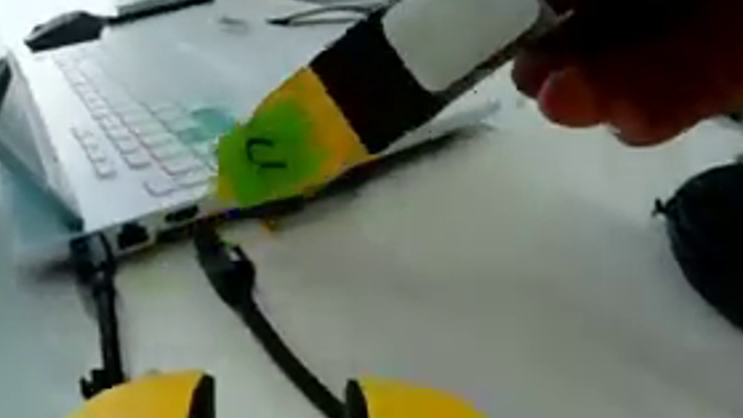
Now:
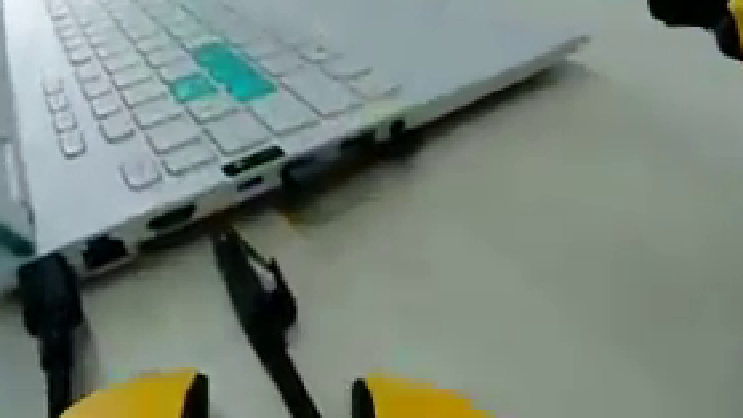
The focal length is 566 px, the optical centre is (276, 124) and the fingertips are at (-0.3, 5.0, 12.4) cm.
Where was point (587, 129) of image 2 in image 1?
[493, 167]
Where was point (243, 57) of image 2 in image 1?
[233, 117]
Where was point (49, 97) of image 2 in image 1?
[80, 138]
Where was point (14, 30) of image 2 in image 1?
[39, 91]
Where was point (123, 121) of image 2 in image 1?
[142, 155]
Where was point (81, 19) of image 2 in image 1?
[97, 87]
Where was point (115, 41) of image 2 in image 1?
[128, 103]
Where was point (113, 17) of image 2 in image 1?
[123, 86]
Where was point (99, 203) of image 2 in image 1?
[131, 204]
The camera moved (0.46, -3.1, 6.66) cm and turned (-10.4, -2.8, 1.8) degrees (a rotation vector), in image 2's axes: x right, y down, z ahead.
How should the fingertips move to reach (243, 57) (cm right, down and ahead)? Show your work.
Match in image 1: (233, 117)
Lens distortion: small
Corrected for the turn = (233, 117) rotated by (10.4, 2.8, -1.8) degrees = (258, 14)
Parallax in y = 14 - 57 = -43 px
Pixels from centre = 14 - 124 = -110 px
Depth = (focal length * move down - pixels from centre * move ahead) / parallax = (566 * (-3.1) - (-110) * 6.66) / (-43) = (-1754.6 - (-732.6)) / (-43) = -1022 / (-43) = 23.8 cm
Right of the camera = (x - centre x) * depth / focal length = (243 - 276) * 23.8 / 566 = -1.4 cm
Down from the camera = (y - centre y) * depth / focal length = (57 - 124) * 23.8 / 566 = -2.8 cm
From the fingertips = (right, down, depth) - fingertips = (-1.4, -2.8, 23.8) - (-0.3, 5.0, 12.4) = (-1.1, -7.8, 11.4) cm
Between the fingers? no
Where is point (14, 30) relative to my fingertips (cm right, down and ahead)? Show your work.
Match in image 1: (39, 91)
Lens distortion: too large to triangulate
Depth ≈ 31.5 cm
Right of the camera ≈ -15.9 cm
Down from the camera ≈ -5.7 cm
From the fingertips = (right, down, depth) - fingertips = (-15.9, -5.7, 31.5) - (-0.3, 5.0, 12.4) = (-15.6, -10.7, 19.1) cm
Between the fingers? no
